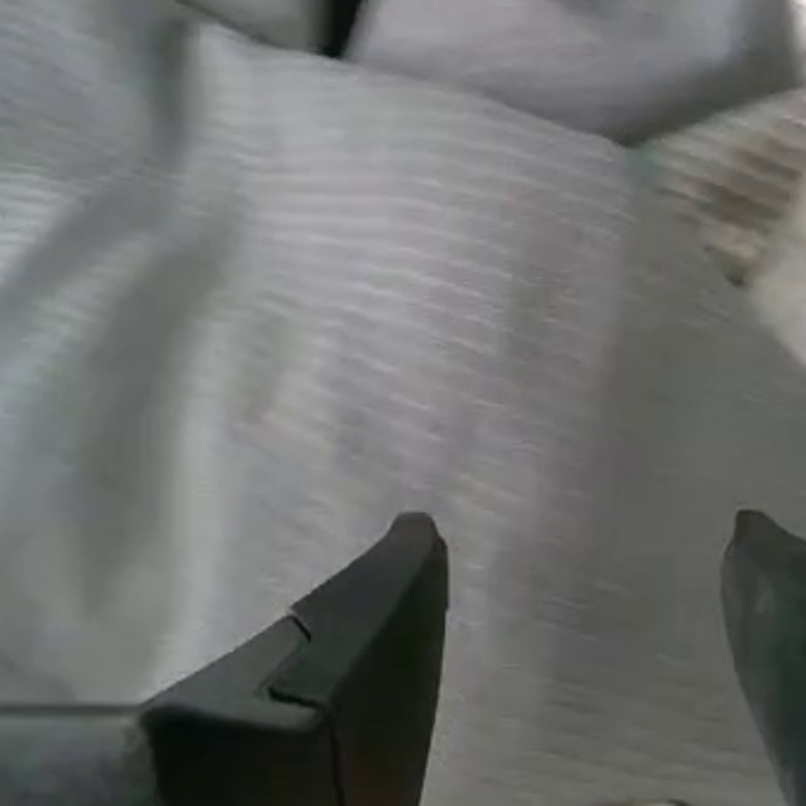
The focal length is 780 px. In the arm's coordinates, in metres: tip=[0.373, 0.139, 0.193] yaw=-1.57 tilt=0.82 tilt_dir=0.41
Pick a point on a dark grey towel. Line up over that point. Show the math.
Dark grey towel: at (458, 340)
Where the gripper would land: (640, 590)
Offset right in the image: about -0.024 m
Offset up in the image: about 0.042 m
Image right, in the arm's axes = (cos(yaw), sin(yaw)) = (cos(-1.57), sin(-1.57)) = (0.001, -1.000)
Image up, in the arm's axes = (-sin(yaw), cos(yaw)) = (1.000, 0.001)
Move = offset right * image right + offset up * image up = -0.024 * (0.001, -1.000) + 0.042 * (1.000, 0.001) = (0.042, 0.024) m
Goal = tip + move = (0.373, 0.139) + (0.042, 0.024) = (0.415, 0.163) m
Distance to move = sqrt(0.042^2 + 0.024^2) = 0.048 m
Lined up to begin with (within 0.02 m)? 0.048 >= 0.02, so no
